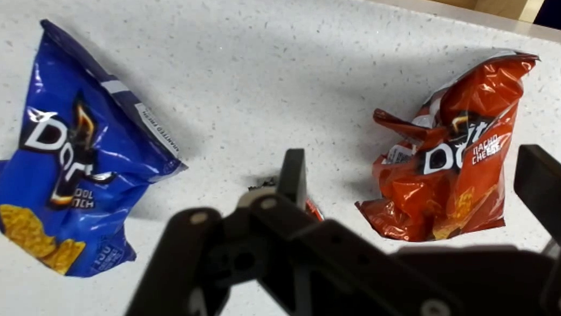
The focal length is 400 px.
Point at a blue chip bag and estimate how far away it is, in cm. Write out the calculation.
Pixel: (97, 150)
Opposite edges: (26, 250), (120, 82)
Span in pixels = √((120 - 26)² + (250 - 82)²) = 193 px
Real span ≈ 11.2 cm
Distance = focal length × real span / span in pixels = 400 × 11.2 / 193 = 23.2 cm
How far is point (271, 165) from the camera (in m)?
0.30
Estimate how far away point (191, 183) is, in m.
0.31
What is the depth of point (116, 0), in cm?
23.6
